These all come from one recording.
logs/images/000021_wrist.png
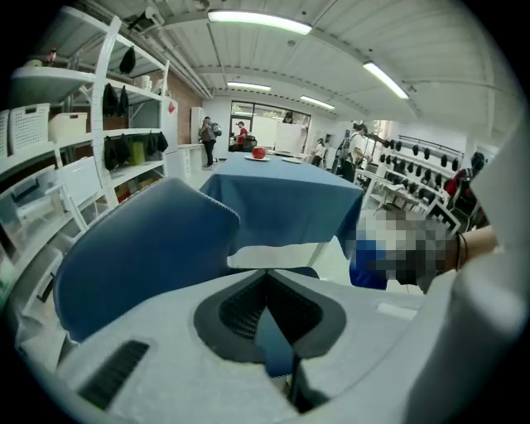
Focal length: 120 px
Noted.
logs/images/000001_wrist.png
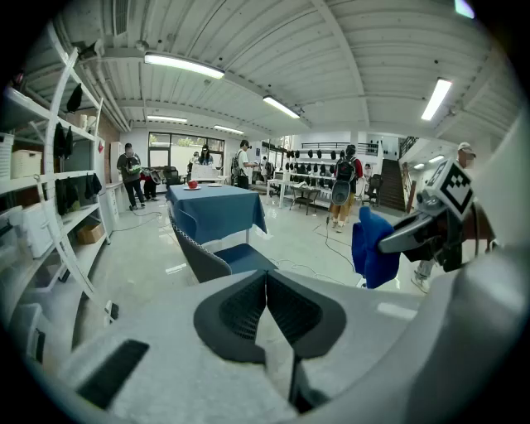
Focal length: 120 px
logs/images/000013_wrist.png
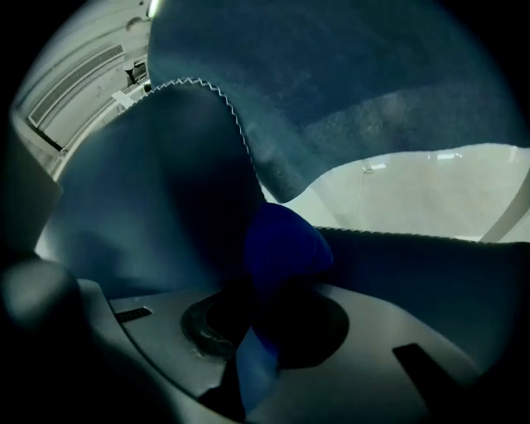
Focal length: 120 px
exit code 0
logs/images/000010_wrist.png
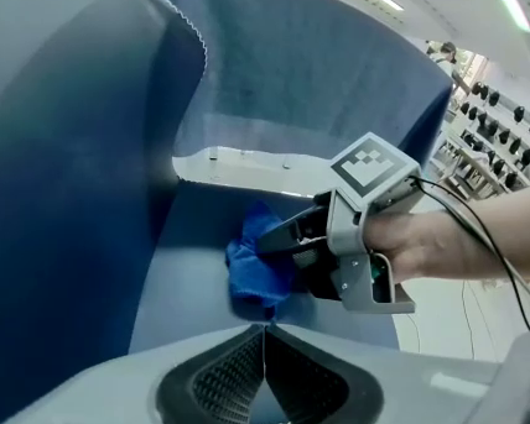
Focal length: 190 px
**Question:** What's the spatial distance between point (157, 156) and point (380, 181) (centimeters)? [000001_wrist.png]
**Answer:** I get 799.0 cm.

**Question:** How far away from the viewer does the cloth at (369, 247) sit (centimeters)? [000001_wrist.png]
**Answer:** 17.0 cm, roughly.

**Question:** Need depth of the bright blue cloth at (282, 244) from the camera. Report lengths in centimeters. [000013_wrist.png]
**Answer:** Around 9.7 cm.

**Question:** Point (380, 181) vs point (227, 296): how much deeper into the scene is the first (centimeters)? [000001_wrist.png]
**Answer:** Roughly 313.5 cm farther from the camera.

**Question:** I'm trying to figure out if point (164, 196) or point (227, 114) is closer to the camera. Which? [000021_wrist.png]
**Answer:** The nearer one is point (164, 196).

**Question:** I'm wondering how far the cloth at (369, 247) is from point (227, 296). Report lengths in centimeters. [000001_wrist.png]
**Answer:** About 22.6 cm apart.

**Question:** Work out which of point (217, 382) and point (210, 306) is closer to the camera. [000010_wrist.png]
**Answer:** Point (217, 382) is nearer.

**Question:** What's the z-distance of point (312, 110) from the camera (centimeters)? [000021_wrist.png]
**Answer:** 416.6 cm from the camera.

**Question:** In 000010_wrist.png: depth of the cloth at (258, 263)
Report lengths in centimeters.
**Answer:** Somewhere near 22.3 cm.

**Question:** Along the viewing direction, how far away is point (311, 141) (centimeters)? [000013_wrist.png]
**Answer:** It's 13.6 cm away.

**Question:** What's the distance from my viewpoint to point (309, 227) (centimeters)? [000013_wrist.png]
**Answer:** I'd say 10.3 cm.

